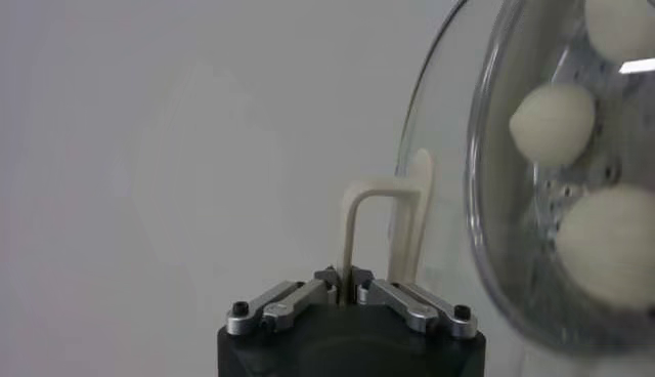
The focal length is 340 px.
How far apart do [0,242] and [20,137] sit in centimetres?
18.2

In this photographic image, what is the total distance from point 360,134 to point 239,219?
23.6 cm

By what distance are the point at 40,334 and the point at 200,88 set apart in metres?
0.53

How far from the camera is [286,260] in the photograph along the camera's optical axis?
0.56 m

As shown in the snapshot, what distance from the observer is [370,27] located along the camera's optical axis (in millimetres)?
469

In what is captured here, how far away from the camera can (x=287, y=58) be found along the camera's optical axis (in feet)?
1.57

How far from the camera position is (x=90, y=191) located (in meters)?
0.54

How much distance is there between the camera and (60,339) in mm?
594

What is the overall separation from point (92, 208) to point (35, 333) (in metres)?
0.27

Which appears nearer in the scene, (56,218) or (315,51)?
(315,51)

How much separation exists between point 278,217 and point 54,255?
382 millimetres

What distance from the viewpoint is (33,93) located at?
0.50 m

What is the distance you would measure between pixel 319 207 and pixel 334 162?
0.248 feet

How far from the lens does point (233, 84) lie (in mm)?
487

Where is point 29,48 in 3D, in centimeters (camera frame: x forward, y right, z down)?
(48.2, -43.3, -20.3)

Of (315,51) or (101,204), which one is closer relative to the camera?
(315,51)

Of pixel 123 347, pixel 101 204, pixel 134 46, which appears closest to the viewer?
pixel 134 46

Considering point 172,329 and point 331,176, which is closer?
point 331,176

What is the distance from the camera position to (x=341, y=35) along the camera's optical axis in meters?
0.47

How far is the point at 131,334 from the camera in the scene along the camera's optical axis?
0.59m

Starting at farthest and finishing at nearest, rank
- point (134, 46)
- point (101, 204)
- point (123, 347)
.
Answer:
point (123, 347)
point (101, 204)
point (134, 46)

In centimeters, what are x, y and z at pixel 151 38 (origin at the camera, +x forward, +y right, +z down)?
(47.3, -25.1, -21.4)

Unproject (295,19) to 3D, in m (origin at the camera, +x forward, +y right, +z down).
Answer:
(0.467, -0.047, -0.236)
